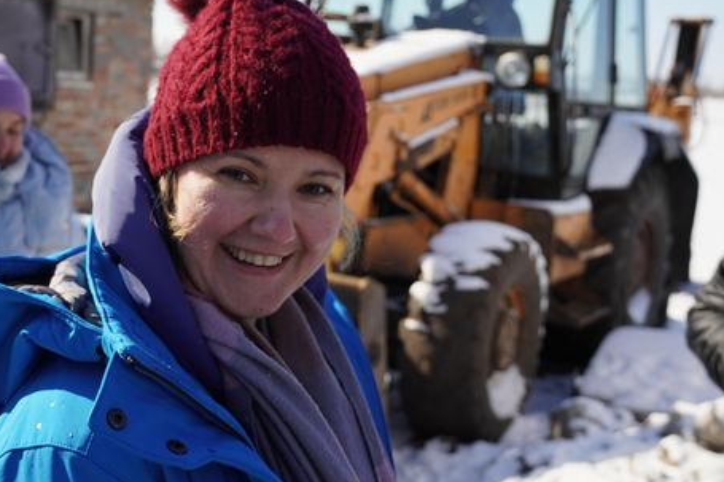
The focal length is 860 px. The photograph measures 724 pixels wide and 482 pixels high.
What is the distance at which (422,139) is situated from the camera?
455cm

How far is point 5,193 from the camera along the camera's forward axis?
2.29 metres

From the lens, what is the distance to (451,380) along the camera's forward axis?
4118 mm

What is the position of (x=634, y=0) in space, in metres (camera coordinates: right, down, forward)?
(1.99, -1.76, 6.33)

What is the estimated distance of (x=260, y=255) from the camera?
4.00 feet

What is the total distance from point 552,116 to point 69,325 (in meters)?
4.35

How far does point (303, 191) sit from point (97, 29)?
826 centimetres

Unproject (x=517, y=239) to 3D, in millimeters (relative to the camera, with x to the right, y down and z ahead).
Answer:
(793, -10, 4429)

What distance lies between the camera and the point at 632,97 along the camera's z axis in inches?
252

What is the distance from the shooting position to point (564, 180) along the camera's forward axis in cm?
527

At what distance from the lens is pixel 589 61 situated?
5.44 meters

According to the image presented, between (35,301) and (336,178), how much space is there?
47 cm

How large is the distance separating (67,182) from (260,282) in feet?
5.10

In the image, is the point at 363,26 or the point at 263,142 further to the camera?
the point at 363,26

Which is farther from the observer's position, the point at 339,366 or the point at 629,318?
the point at 629,318

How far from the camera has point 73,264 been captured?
4.01ft

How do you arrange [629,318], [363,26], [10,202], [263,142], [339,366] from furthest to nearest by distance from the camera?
[629,318], [363,26], [10,202], [339,366], [263,142]

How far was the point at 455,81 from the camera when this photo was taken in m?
4.68

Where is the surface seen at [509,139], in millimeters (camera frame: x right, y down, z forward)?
(885, -612, 5178)

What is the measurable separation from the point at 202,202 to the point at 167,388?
28 centimetres

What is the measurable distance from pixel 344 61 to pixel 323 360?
478 millimetres

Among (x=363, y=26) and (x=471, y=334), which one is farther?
(x=363, y=26)

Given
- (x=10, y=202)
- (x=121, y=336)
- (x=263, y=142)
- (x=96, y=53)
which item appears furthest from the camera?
(x=96, y=53)
